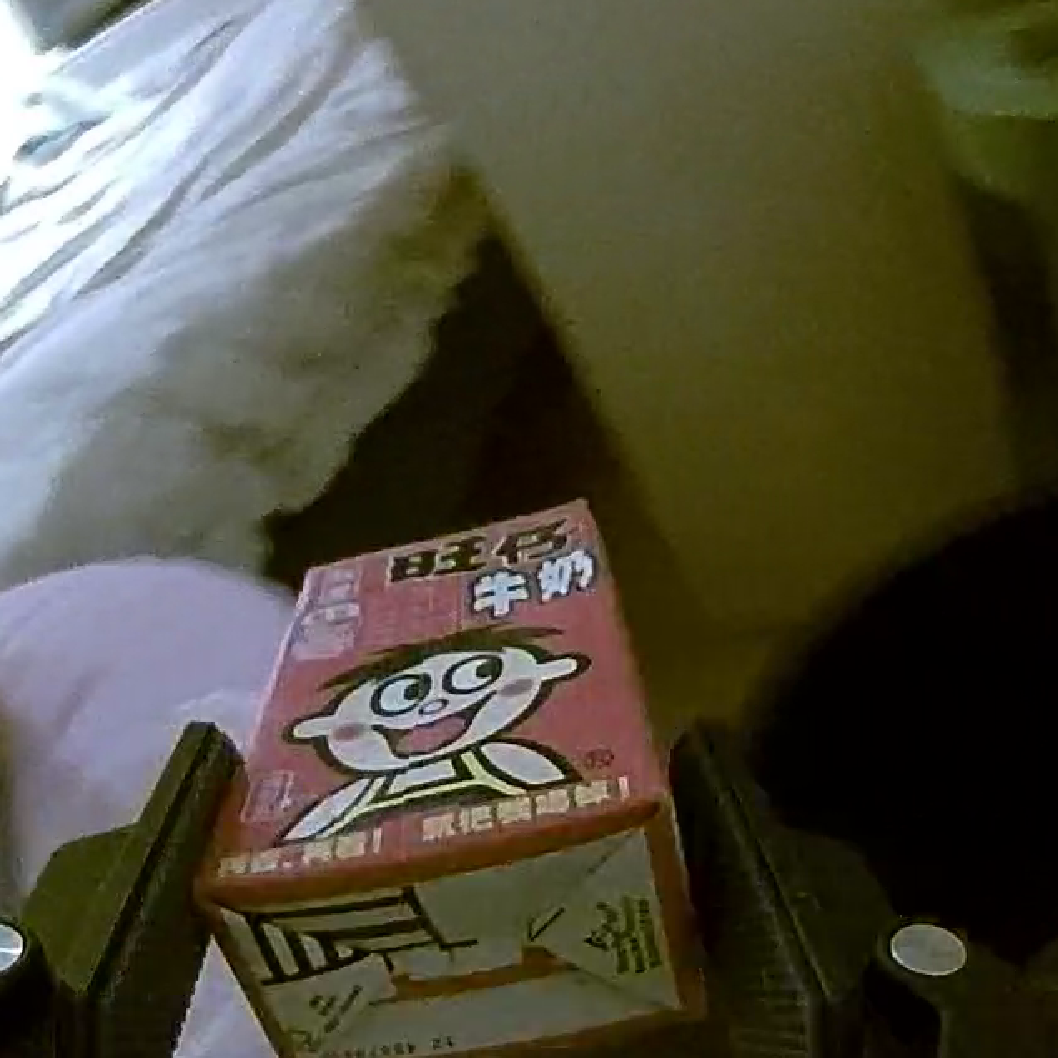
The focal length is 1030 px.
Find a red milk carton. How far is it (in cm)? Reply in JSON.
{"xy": [440, 865], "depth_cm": 9.5}
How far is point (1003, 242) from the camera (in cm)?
42.9
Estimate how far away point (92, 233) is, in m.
1.782
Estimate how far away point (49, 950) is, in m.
0.083
